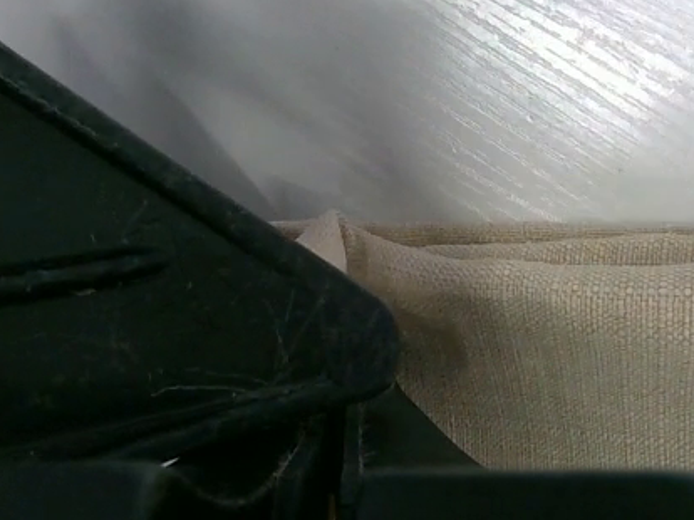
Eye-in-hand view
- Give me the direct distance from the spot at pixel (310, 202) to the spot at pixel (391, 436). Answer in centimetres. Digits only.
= 8.5
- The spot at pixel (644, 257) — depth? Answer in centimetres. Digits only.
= 12.6
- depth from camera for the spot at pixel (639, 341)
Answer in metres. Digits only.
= 0.126
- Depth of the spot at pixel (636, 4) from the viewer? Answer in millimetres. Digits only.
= 121
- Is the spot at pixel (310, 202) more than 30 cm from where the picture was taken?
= nope
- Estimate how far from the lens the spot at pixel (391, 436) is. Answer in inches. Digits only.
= 3.4
